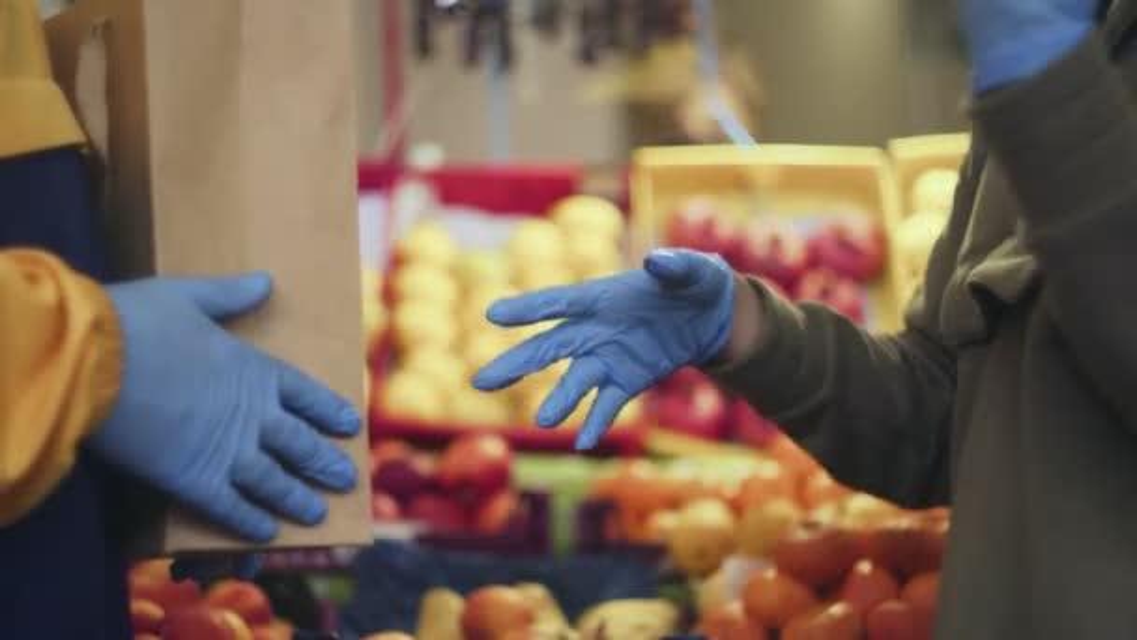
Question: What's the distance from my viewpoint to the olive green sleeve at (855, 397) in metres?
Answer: 1.96

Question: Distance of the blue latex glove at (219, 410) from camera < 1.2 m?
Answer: no

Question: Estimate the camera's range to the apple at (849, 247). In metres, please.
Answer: 2.98

